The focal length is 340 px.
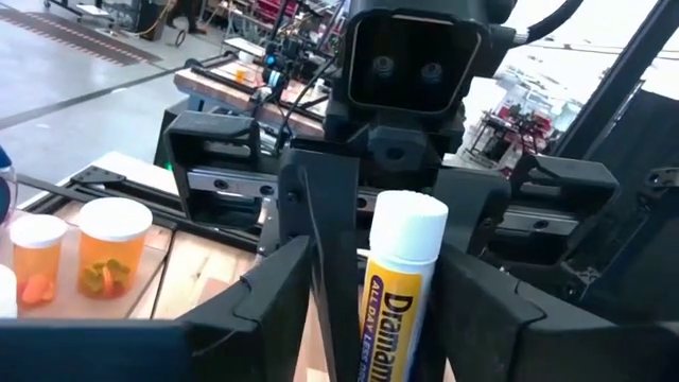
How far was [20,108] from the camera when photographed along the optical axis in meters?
2.334

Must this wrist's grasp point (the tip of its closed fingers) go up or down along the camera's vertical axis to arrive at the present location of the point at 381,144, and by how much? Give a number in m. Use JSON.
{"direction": "up", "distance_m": 0.039}

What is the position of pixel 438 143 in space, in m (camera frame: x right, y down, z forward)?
(0.043, -0.022, 0.151)

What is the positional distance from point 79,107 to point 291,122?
214.6 centimetres

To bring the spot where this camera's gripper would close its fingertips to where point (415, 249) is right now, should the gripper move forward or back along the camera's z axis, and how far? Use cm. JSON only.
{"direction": "back", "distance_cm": 2.3}

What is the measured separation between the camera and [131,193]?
2.006 ft

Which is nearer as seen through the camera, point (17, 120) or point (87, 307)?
point (87, 307)

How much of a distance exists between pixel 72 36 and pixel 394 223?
5.499m

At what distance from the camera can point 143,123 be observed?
289.4 cm

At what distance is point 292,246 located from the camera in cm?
9.6

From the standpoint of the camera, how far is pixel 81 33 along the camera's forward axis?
4312 mm

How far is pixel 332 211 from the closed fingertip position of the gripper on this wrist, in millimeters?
24

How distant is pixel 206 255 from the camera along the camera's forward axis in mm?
565

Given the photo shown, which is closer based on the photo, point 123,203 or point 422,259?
point 422,259

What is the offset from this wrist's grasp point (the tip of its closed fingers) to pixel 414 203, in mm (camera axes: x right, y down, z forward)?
(9, -17, -19)

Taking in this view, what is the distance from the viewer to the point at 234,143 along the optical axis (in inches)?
6.00

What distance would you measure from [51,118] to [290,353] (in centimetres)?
312.9

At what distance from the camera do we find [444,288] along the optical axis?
8.9 cm

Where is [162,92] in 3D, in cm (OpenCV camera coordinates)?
(-193.8, -109.6, 369.8)

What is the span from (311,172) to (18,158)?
2.536 meters

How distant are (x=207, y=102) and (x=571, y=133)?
1.476 metres

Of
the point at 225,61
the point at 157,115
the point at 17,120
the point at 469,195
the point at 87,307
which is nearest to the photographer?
the point at 469,195

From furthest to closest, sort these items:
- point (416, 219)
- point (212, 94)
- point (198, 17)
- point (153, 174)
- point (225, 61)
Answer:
1. point (198, 17)
2. point (225, 61)
3. point (212, 94)
4. point (153, 174)
5. point (416, 219)

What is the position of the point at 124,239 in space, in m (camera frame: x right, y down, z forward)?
(-0.154, 0.032, 0.242)

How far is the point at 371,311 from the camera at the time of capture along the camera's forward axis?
96 millimetres

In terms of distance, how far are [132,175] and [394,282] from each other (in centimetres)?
71.8

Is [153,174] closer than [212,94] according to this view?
Yes
